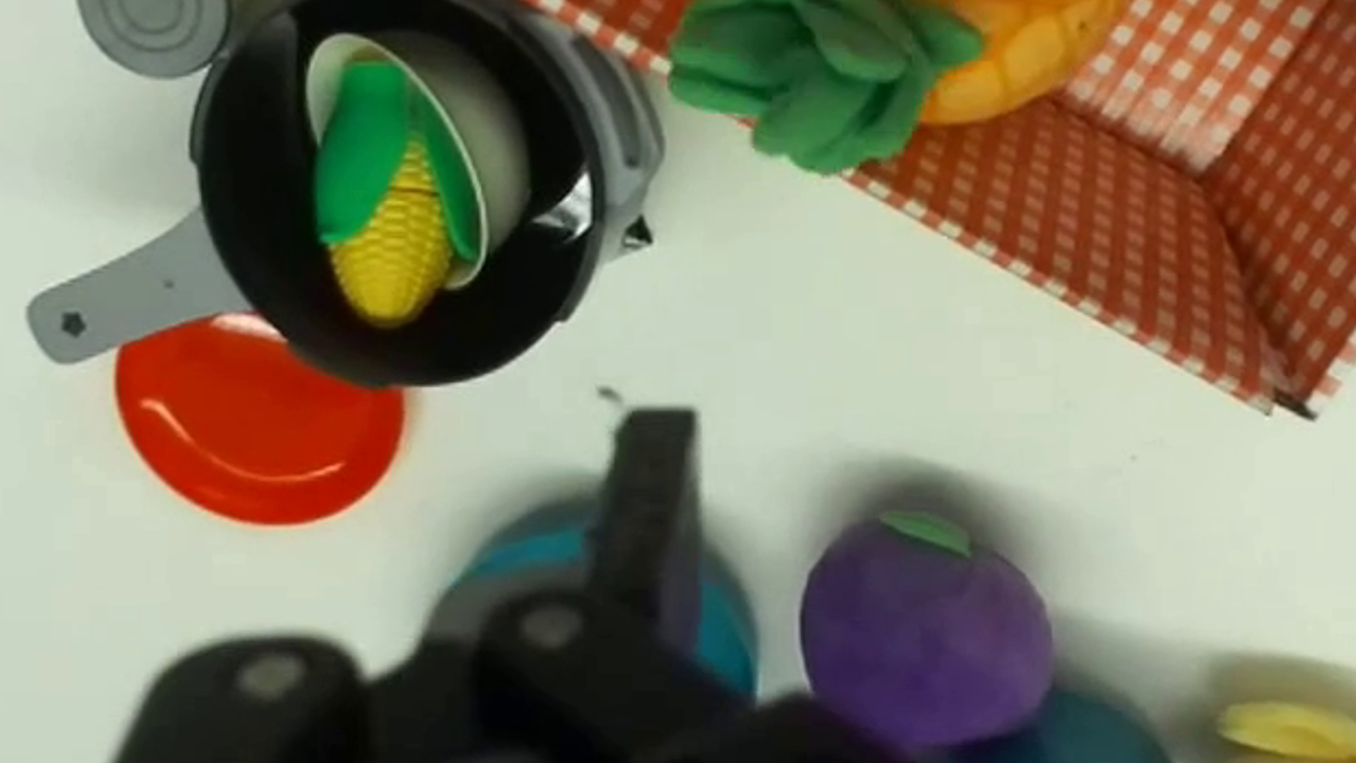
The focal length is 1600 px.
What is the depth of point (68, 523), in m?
0.569
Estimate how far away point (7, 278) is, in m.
0.538
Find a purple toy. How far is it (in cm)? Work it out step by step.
Location: (919, 611)
Endpoints: (814, 570), (1039, 705)
Size in the image = √((1039 − 814)² + (705 − 570)²) = 262 px
True size ≈ 8.4 cm
Distance = focal length × true size ÷ size in the image = 1600 × 8.4 ÷ 262 = 51.3 cm
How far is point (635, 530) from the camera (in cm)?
13.0
